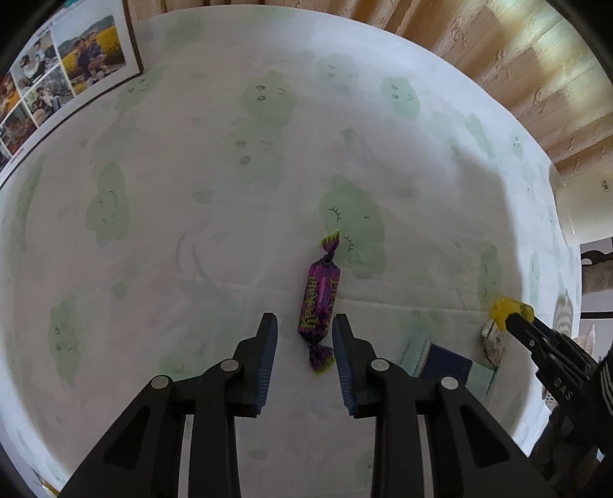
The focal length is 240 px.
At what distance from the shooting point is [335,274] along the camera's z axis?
0.139m

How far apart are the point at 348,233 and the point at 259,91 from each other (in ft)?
0.458

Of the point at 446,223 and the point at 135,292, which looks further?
the point at 446,223

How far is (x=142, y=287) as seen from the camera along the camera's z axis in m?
0.125

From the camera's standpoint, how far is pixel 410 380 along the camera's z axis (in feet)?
0.213

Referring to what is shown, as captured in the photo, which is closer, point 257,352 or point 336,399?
point 257,352

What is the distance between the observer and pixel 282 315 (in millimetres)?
140

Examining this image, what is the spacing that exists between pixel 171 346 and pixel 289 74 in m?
0.235

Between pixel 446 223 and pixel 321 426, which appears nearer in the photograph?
pixel 321 426

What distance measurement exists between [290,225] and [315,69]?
162mm

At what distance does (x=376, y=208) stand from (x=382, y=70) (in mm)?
174

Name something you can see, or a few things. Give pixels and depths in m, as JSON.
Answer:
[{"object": "tablecloth", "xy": [192, 172], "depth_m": 0.140}, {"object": "purple candy", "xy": [320, 299], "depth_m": 0.135}]

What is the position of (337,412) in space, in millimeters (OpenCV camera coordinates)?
(22, 105, 137)

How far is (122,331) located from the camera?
11.8 centimetres

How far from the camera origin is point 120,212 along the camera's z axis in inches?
5.00

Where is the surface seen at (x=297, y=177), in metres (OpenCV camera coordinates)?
(-0.005, -0.056, 0.153)

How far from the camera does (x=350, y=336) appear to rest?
0.309ft

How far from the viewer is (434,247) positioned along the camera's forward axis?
0.166m
